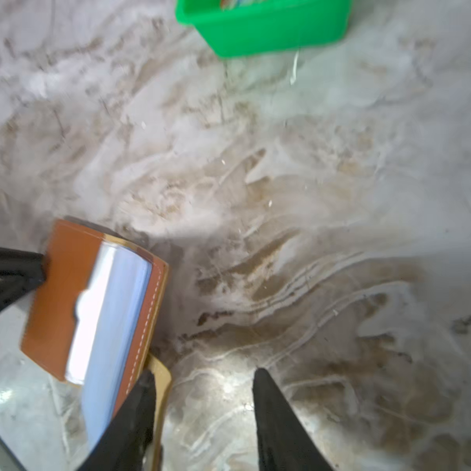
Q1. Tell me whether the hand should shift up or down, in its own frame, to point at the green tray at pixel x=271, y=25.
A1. You'd move up.

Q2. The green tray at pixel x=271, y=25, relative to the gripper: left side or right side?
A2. The green tray at pixel x=271, y=25? right.

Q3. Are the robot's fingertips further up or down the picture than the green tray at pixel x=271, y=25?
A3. The robot's fingertips are further down in the picture.

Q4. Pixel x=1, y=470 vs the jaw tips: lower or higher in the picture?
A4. In the picture, pixel x=1, y=470 appears lower than the jaw tips.

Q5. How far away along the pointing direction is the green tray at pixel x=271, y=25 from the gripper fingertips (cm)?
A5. Roughly 10.7 cm.

